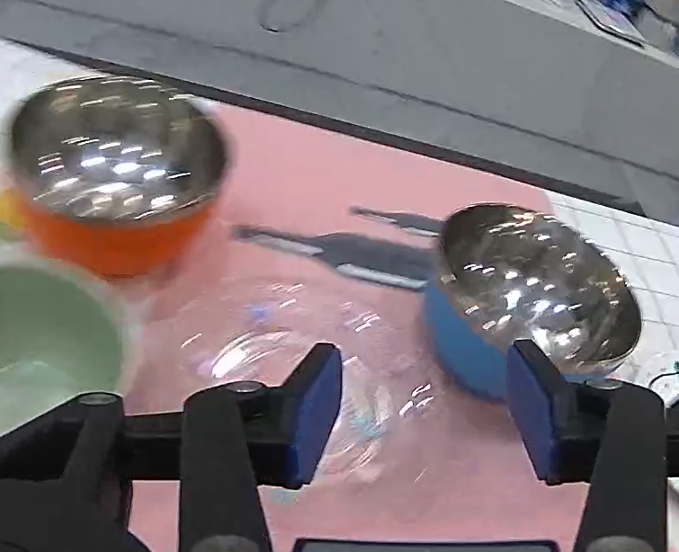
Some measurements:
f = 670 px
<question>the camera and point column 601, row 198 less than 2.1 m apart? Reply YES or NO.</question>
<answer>YES</answer>
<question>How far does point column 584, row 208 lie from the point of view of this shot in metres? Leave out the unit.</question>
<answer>0.552</answer>
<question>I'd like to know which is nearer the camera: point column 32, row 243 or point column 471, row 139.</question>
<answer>point column 32, row 243</answer>
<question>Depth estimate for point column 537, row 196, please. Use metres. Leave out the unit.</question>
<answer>0.542</answer>
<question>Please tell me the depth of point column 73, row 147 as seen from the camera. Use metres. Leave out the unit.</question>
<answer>0.356</answer>
